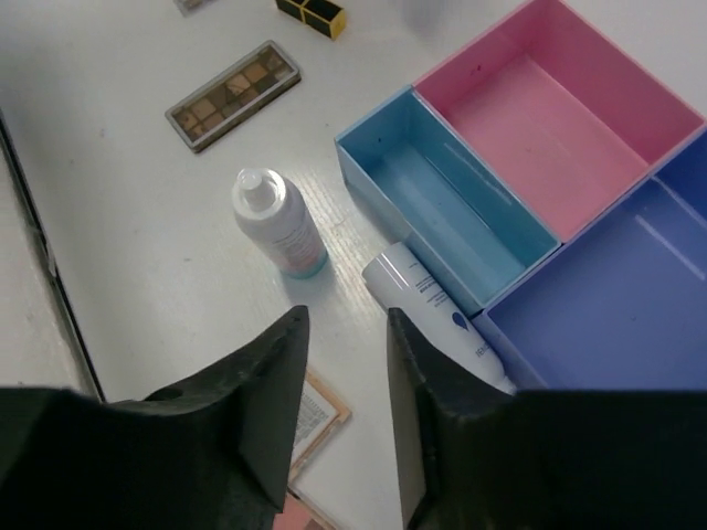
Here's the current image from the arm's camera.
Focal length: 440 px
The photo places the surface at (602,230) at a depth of 37.1 centimeters.
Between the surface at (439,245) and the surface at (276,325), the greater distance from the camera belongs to the surface at (439,245).
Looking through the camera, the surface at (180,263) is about 38.6 centimeters away.
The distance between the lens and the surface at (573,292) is 35.9 centimeters.
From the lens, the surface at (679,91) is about 40.4 centimeters away.
